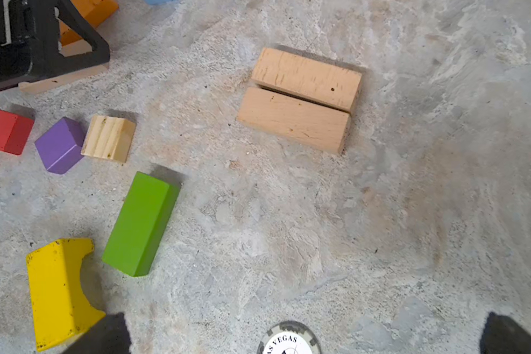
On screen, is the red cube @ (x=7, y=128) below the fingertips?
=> No.
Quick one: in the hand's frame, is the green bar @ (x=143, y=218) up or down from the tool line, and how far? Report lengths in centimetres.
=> It's 7.4 cm down.
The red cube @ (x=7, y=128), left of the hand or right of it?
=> It's left for the red cube @ (x=7, y=128).
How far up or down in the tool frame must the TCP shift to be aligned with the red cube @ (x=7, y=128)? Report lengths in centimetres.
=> Shift 4.3 cm down.
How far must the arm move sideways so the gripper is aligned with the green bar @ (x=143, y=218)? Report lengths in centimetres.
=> 10.4 cm to the left or so.
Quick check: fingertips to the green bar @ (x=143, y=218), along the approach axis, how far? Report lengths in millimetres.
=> Roughly 135 mm.
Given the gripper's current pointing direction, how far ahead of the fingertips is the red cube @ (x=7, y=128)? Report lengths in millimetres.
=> The red cube @ (x=7, y=128): 205 mm.
